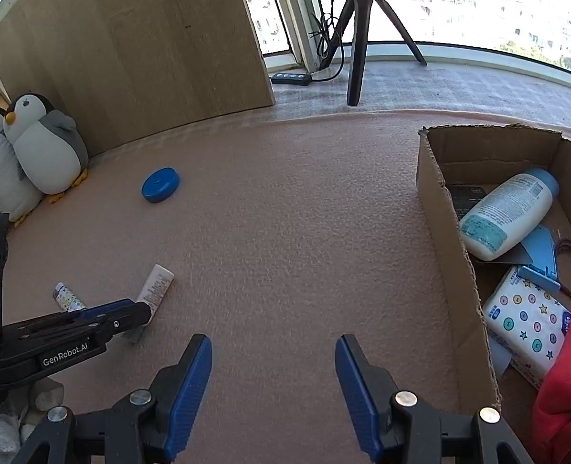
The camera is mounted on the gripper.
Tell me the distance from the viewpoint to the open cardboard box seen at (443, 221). The camera is 176 mm from the open cardboard box seen at (443, 221).
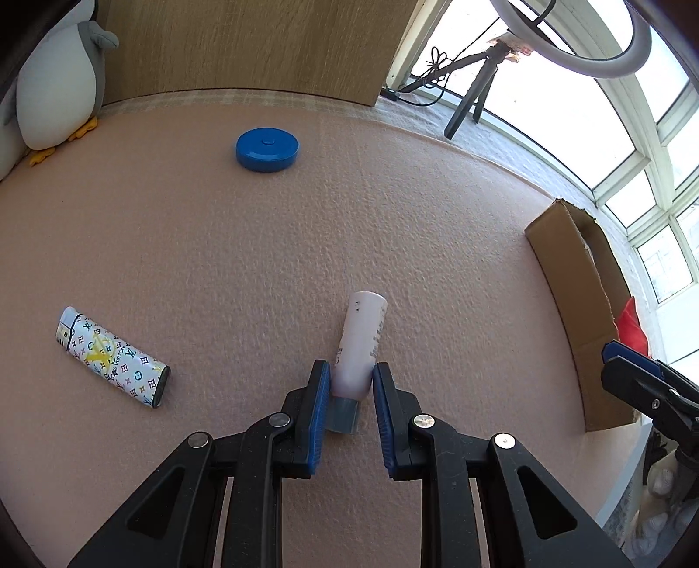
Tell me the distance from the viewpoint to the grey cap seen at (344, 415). The camera is 108 mm from the grey cap seen at (344, 415).
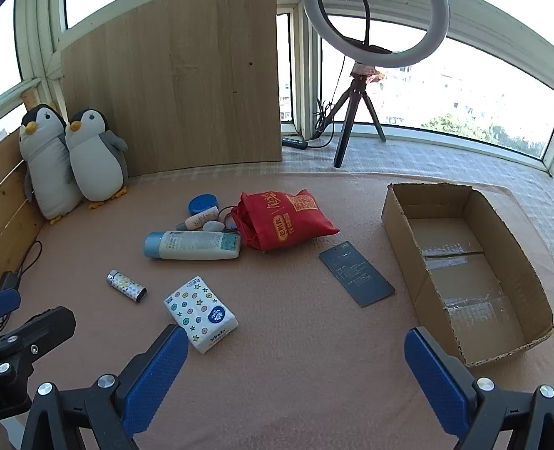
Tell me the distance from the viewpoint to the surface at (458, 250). The camera is 307 mm from the surface at (458, 250).
